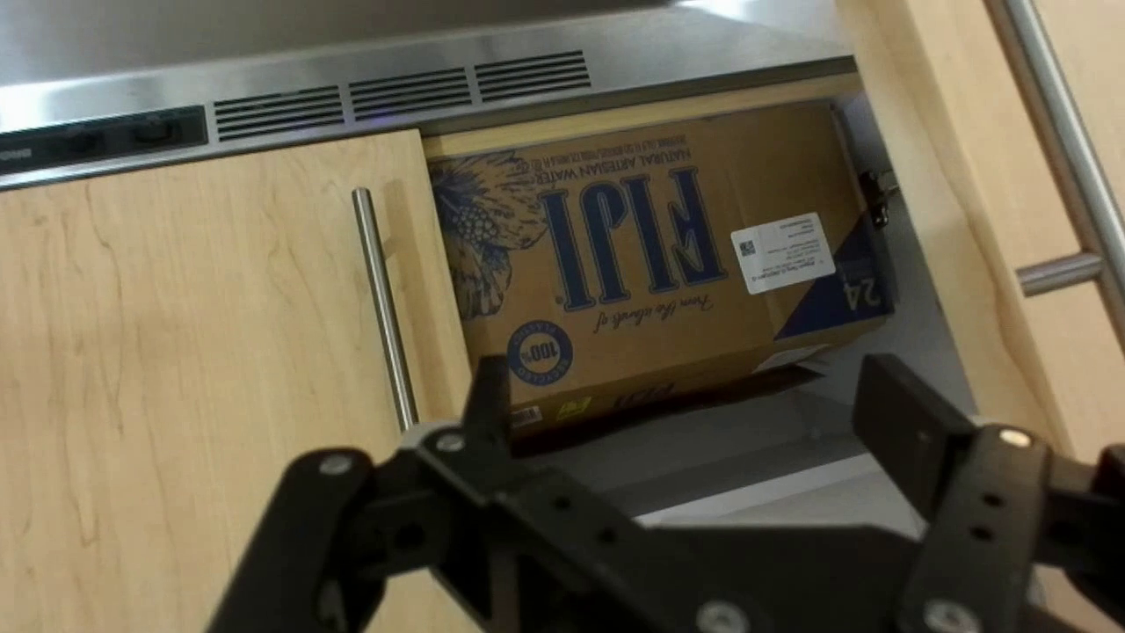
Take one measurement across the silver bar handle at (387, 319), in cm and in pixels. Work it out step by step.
True span ≈ 15.2 cm
Edge pixels: (359, 187), (410, 428)
Span in pixels = √((410 − 359)² + (428 − 187)²) = 246 px
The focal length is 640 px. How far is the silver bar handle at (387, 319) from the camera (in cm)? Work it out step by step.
Distance = focal length × true span / span in pixels = 640 × 15.2 / 246 = 39.5 cm
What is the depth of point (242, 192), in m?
0.418
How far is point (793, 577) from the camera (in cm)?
8.7
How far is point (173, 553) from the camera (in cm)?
36.2
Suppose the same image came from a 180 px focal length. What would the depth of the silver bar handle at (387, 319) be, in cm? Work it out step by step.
Distance = focal length × true span / span in pixels = 180 × 15.2 / 246 = 11.1 cm
